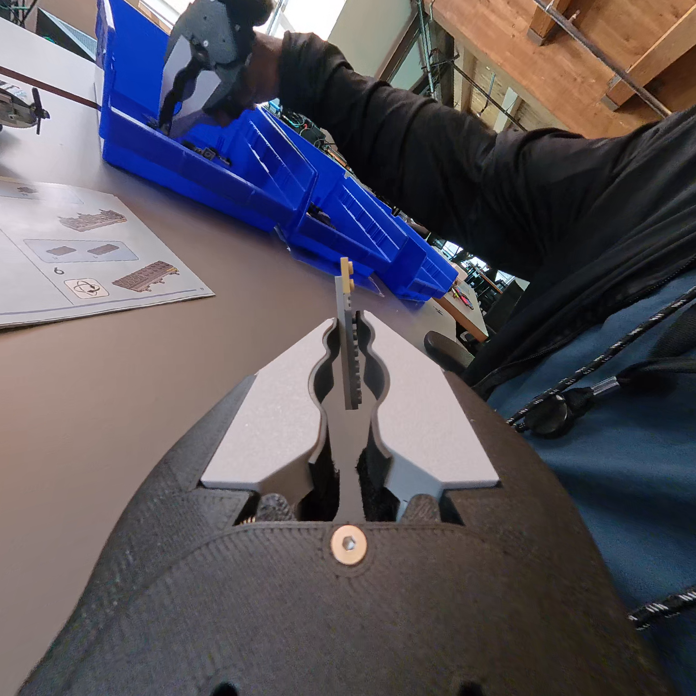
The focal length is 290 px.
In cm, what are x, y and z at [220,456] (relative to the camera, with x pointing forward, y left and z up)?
(6.9, 3.0, -2.6)

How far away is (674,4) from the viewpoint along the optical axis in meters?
2.554

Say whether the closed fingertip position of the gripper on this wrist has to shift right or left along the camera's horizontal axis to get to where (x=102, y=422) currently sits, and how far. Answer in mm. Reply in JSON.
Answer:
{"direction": "left", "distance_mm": 113}

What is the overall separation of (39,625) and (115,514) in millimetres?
33

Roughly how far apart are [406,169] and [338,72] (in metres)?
0.148

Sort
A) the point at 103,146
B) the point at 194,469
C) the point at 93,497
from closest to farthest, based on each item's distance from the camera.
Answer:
the point at 194,469
the point at 93,497
the point at 103,146

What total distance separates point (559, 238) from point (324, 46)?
376 millimetres

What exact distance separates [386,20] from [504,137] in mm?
5451

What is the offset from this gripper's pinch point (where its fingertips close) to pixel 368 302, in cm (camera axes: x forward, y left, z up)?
(32.6, -3.3, 5.8)

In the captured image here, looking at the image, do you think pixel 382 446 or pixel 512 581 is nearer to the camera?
pixel 512 581

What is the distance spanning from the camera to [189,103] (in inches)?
14.19

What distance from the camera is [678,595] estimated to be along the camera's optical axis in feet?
0.464

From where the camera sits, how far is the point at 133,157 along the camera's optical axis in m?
0.283

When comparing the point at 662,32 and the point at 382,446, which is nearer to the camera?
the point at 382,446

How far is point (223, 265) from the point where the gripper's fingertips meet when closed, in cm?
19.5

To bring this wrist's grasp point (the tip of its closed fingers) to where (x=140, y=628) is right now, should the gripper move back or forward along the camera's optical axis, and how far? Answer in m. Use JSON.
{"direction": "back", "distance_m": 0.111}

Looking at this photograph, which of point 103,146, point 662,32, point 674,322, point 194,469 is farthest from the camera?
point 662,32

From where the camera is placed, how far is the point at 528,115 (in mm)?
4909

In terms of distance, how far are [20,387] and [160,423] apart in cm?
5.5

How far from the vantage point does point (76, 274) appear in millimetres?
178

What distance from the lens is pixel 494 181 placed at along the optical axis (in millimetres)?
356

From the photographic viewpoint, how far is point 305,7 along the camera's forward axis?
9.813ft

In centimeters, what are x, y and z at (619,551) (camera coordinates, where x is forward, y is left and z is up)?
(16.6, -15.4, -11.6)

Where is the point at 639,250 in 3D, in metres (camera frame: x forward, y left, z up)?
(0.228, -0.228, 0.076)

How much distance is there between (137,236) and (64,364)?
14.2 cm

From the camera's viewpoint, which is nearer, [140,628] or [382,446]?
[140,628]

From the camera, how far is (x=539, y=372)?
11.20 inches
